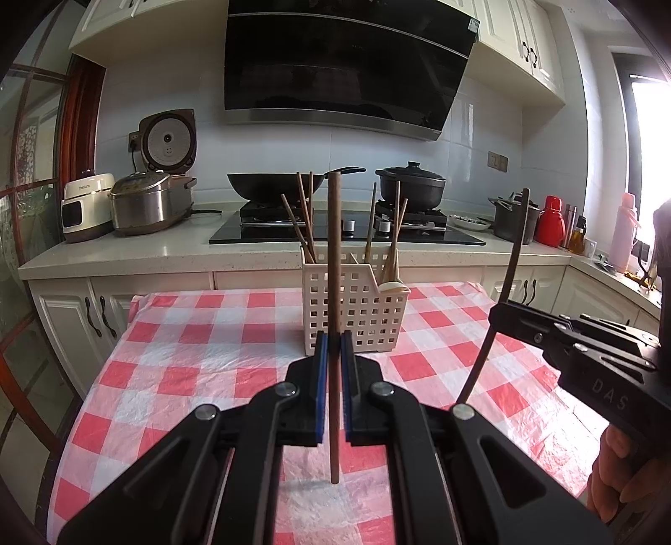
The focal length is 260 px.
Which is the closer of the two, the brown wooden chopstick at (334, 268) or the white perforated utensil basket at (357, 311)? The brown wooden chopstick.
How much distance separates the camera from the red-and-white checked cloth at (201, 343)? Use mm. Roughly 370 mm.
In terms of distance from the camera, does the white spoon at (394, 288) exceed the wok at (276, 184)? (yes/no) No.
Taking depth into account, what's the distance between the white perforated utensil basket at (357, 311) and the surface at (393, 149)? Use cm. Roughly 97.3 cm.
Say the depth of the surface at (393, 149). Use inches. Roughly 41.6 in.
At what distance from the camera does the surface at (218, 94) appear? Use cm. Roughly 80.0 cm.
